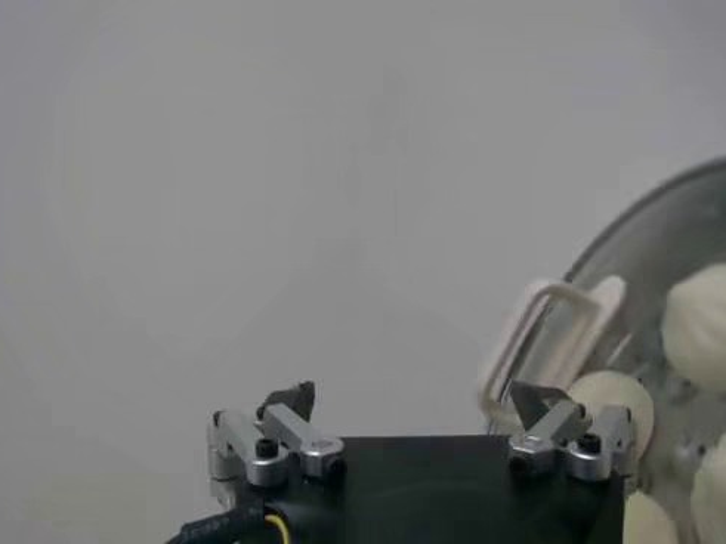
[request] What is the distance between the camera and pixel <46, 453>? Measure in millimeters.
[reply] Maybe 584 millimetres.
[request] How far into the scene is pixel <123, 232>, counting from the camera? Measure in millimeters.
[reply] Around 594 millimetres.
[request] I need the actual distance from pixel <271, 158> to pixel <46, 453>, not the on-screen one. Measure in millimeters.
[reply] Straight line: 437 millimetres.
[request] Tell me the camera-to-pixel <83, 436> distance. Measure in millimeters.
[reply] 585 millimetres, roughly.
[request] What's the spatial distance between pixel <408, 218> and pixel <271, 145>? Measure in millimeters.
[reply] Estimated: 188 millimetres.
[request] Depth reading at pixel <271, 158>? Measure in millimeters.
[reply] 594 millimetres from the camera.
